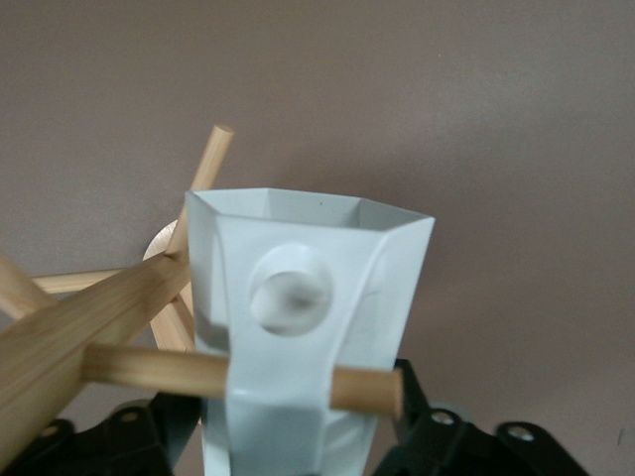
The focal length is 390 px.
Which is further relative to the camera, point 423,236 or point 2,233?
point 2,233

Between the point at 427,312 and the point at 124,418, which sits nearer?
the point at 124,418

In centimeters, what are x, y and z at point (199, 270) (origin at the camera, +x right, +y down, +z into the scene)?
(-3.6, 0.8, 11.3)

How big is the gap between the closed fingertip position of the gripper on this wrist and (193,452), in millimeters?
274

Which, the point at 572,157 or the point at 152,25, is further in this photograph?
the point at 572,157

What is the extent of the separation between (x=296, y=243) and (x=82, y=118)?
32.0 cm

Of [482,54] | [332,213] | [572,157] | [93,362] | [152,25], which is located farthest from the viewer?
[572,157]

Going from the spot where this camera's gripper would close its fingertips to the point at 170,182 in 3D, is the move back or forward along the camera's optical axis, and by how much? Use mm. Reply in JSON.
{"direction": "forward", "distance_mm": 176}

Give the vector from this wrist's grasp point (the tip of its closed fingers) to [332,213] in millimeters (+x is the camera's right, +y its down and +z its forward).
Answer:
(16, -75, 12)

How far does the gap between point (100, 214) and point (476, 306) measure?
0.368 m

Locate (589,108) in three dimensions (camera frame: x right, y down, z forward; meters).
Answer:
(0.272, -0.135, 0.384)

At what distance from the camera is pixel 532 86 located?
37.4cm

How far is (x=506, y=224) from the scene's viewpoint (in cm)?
38.6

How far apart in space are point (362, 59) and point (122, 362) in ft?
1.096

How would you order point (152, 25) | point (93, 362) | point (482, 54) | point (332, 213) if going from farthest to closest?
1. point (482, 54)
2. point (152, 25)
3. point (332, 213)
4. point (93, 362)

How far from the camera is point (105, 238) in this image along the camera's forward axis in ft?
1.110

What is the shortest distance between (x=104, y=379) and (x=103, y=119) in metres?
0.301

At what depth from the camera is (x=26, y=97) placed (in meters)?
0.318

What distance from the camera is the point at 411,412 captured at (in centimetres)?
12.1

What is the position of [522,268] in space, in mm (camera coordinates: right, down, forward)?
(207, 27, 393)

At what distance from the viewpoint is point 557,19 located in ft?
1.214

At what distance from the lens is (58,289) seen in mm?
194

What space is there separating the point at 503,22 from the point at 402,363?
36.4cm

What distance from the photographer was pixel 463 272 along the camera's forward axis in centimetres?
38.6

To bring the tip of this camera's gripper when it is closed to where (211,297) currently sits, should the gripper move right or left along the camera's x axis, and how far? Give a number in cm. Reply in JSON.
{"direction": "left", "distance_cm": 2.0}

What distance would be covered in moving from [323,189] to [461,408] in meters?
0.269

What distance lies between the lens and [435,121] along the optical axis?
36.5 centimetres
